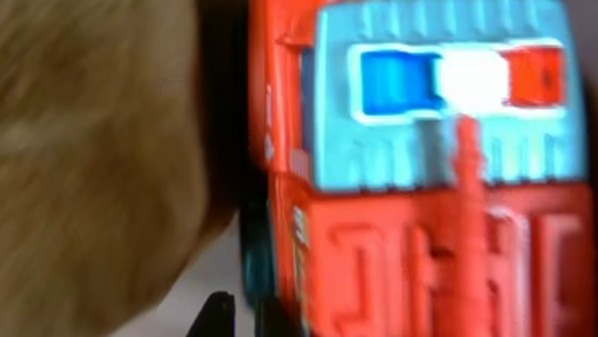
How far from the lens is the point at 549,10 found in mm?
79

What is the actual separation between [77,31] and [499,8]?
0.205 ft

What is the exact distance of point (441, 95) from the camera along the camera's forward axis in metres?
0.08

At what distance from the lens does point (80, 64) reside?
73 mm

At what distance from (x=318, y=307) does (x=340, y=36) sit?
1.54 inches

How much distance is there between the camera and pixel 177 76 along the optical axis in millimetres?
81

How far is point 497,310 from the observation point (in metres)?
0.08

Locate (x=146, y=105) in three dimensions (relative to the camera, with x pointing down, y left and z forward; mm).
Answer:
(-10, 24, 78)

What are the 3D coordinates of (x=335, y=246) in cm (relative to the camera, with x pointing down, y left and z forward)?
(1.1, -0.5, 7.7)

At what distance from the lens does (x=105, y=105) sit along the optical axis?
7.5 cm

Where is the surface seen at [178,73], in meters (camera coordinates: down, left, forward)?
(-0.015, 0.019, 0.081)

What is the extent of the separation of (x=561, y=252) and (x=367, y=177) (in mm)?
30

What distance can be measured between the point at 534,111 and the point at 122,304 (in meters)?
0.07

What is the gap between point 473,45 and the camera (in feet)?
0.25

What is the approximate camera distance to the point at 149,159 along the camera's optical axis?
79 millimetres

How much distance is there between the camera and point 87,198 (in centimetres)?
7.4
